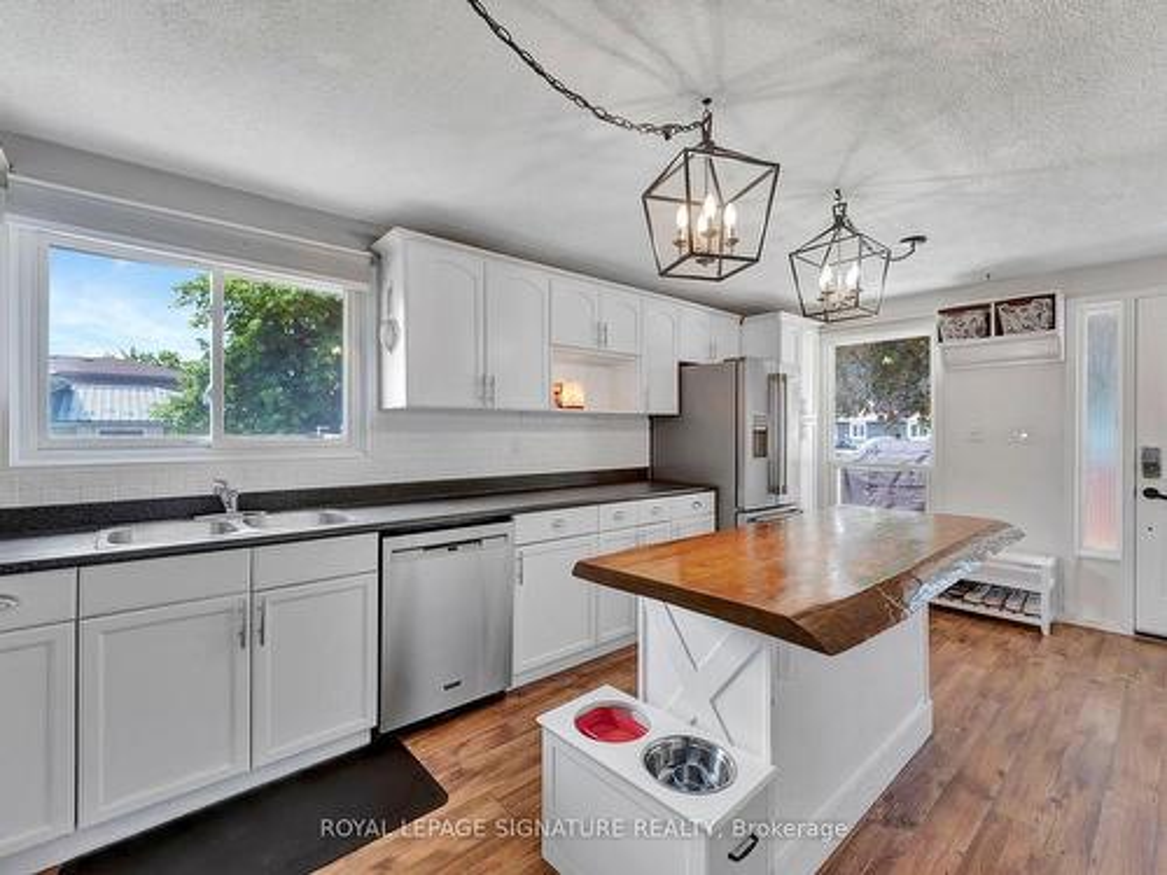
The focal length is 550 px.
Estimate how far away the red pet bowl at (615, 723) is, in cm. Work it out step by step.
Edge pixels: (574, 726), (647, 726)
Actual span ≈ 22.8 cm
Span in pixels = 647 − 574 = 73 px
Distance from the camera = focal length × actual span ÷ span in pixels = 550 × 22.8 ÷ 73 = 171.8 cm
